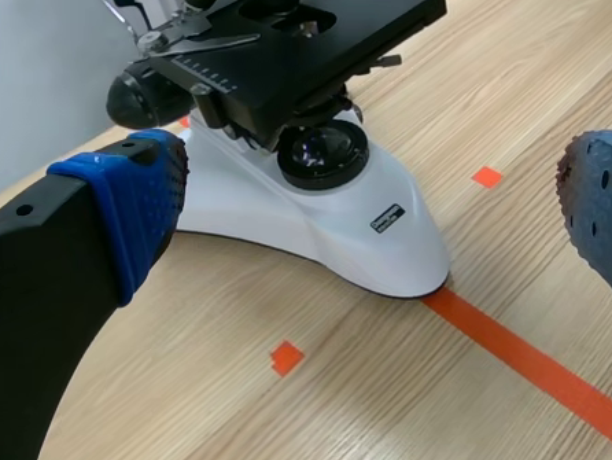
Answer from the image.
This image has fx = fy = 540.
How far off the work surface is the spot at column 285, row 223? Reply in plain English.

Its height is 5.2 centimeters.

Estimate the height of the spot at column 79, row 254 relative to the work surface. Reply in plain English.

It's 25.9 centimeters up.

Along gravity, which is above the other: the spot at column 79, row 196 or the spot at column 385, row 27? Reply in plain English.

The spot at column 79, row 196 is higher.

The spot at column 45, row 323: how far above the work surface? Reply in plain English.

It's 25.8 centimeters up.

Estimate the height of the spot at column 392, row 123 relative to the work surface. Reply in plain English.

Its height is 0.0 centimeters.

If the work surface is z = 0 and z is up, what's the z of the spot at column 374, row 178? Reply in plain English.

It's 6.8 centimeters up.

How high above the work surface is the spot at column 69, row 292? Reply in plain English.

Its height is 25.7 centimeters.

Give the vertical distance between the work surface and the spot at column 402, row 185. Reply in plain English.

It's 5.9 centimeters up.

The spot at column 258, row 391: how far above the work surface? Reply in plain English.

Its height is 0.0 centimeters.

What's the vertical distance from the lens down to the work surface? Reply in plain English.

The camera is at 32.1 centimeters.

